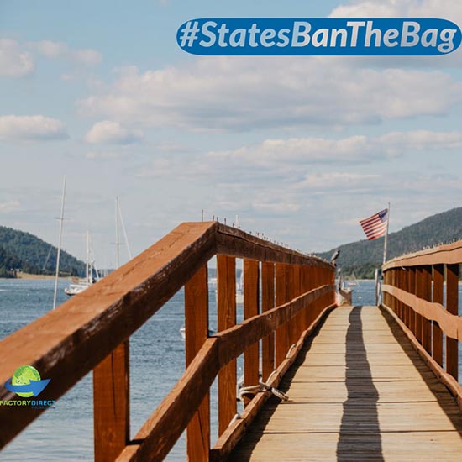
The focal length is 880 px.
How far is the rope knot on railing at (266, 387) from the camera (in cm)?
634.0
